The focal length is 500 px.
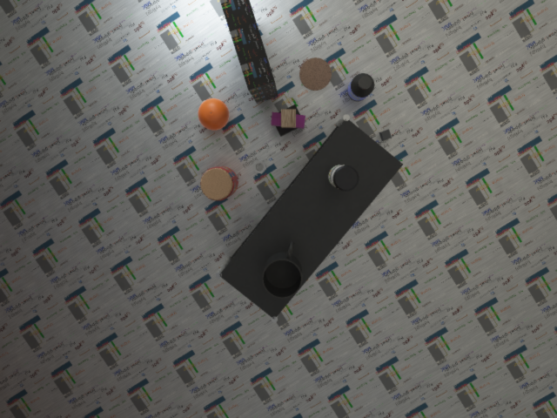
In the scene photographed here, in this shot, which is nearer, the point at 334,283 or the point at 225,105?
the point at 225,105

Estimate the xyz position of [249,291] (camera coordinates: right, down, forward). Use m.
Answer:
(-0.069, 0.194, 1.173)

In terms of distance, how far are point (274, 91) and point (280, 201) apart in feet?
0.906

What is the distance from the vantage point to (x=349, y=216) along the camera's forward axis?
1149 millimetres

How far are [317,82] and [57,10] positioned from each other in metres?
0.719

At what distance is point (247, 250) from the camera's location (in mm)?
1163

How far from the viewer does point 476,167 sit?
1.330 metres

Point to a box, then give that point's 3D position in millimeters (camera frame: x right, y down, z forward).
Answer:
[250, 49], at (-61, -342, 1062)

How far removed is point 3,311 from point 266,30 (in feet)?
3.512

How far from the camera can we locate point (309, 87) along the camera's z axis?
1.318 m

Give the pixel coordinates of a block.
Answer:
[288, 117]

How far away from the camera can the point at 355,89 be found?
3.990 ft

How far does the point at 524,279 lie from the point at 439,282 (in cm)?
22.8

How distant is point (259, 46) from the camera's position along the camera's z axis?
1.061 metres

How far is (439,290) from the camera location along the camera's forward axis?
4.475 ft

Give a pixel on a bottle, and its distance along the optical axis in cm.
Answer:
(360, 87), 119.1 cm

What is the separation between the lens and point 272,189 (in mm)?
1351

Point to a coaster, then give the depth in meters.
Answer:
[315,74], 1.315 meters

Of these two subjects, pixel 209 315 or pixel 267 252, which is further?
pixel 209 315

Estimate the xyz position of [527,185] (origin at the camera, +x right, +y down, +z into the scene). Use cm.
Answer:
(66.8, -6.2, 133.0)

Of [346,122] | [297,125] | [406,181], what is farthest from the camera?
[406,181]
